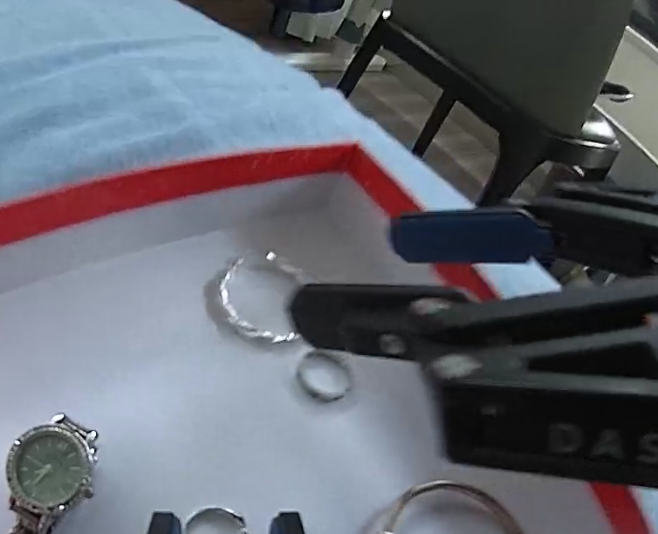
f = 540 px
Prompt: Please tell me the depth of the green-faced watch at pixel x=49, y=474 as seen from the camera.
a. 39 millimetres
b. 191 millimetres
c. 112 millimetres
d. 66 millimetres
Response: c

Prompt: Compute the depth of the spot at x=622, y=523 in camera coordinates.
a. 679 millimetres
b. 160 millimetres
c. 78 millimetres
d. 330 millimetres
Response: b

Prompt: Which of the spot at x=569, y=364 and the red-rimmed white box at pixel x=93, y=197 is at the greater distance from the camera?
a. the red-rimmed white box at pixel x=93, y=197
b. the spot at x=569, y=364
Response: a

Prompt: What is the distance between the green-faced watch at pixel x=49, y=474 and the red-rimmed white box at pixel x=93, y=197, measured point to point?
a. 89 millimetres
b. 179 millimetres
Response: a

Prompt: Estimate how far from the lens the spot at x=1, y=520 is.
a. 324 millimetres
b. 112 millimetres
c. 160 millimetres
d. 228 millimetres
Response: b

